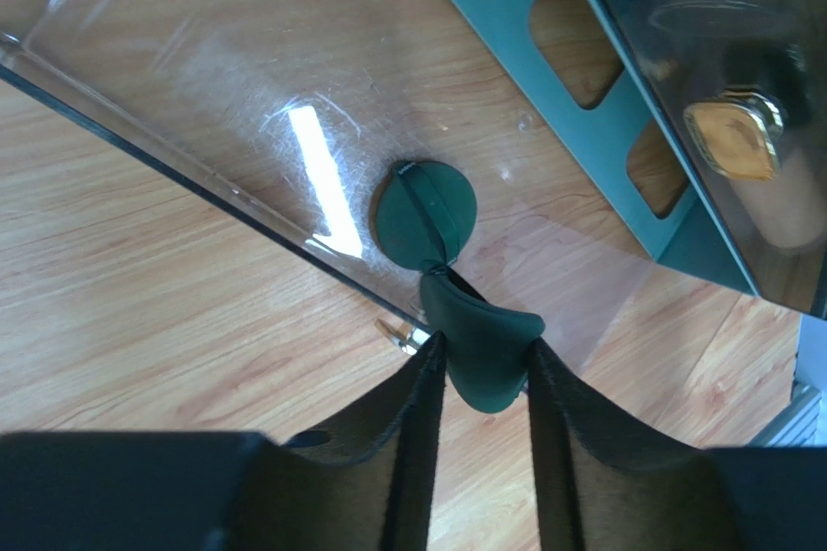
(1) In Hebrew reading order, which of the gold cap at [756, 173] or the flat dark-green disc at [482, 370] would be read last?
Solution: The flat dark-green disc.
(2) Quick one, camera's view: which side of the gold cap at [756, 173] is farther from the gripper, right or left?
Solution: Right.
